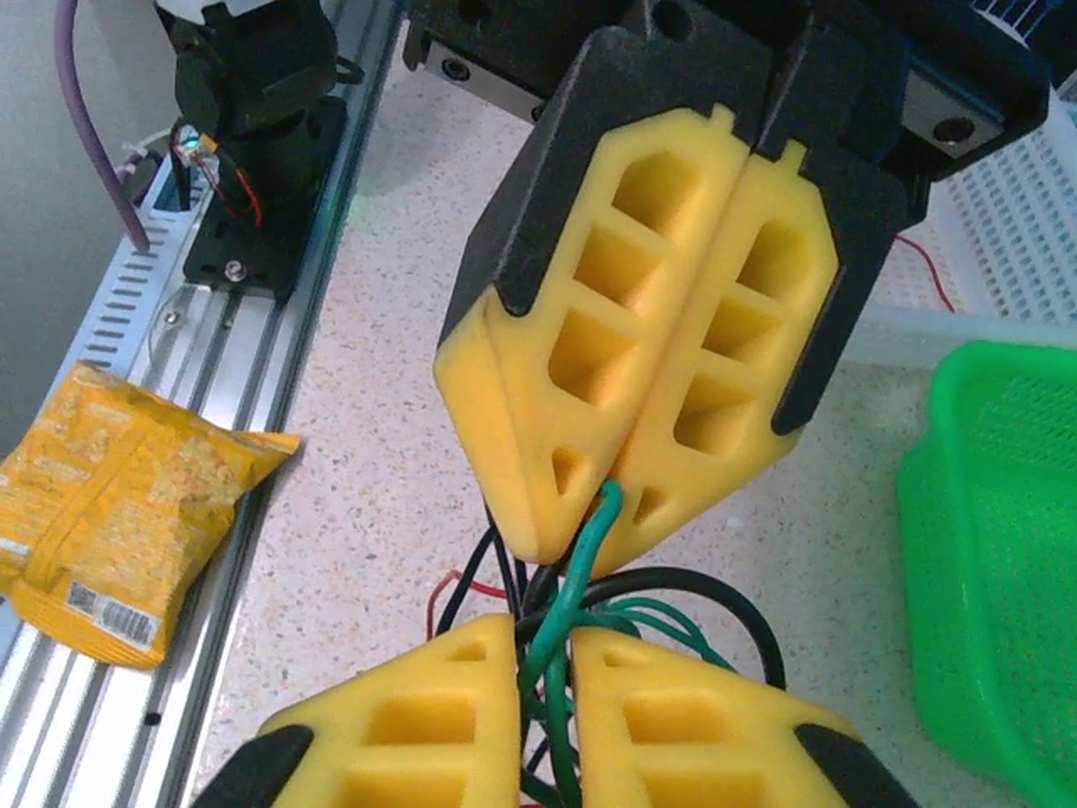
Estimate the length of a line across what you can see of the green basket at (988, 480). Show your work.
True size ≈ 22.9 cm
Opposite edges: (987, 344), (987, 771)
Size in pixels = 771 - 344 = 427 px
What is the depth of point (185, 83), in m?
0.370
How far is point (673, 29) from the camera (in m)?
0.088
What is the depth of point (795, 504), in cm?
42.9
